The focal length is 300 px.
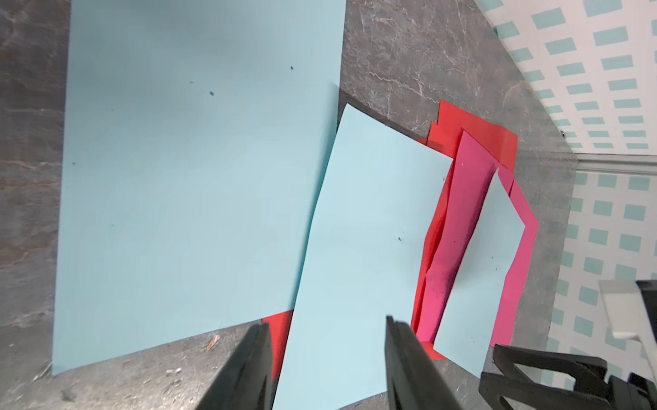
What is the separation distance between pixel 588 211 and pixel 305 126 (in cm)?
78.5

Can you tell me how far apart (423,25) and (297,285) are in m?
0.234

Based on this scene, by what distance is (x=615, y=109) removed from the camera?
50.2 centimetres

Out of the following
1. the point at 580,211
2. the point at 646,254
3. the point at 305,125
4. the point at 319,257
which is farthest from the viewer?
the point at 580,211

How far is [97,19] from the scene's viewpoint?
12.1cm

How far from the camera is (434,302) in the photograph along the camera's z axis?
13.03 inches

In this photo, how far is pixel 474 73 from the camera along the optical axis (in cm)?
32.9

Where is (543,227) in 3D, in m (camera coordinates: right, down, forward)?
(0.377, 0.034, 0.549)

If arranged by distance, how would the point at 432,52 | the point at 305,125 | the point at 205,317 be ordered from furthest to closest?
the point at 432,52, the point at 305,125, the point at 205,317

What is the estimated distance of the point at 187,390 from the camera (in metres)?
0.175

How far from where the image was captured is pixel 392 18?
23.5cm

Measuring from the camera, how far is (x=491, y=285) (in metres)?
0.422

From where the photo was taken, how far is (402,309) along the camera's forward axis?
0.973ft

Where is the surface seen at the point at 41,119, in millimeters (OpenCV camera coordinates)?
(-115, -32, 117)

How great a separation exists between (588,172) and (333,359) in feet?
2.555

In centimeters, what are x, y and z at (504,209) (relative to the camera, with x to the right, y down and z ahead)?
(23.6, 0.4, 41.7)

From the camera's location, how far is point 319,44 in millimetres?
194

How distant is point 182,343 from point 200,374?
0.072ft

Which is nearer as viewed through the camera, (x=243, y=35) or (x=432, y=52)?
(x=243, y=35)

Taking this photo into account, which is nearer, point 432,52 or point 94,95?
point 94,95

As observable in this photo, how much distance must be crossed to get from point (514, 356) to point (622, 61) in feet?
1.297

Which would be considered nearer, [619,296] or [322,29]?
[322,29]

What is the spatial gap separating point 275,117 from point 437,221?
20.7cm
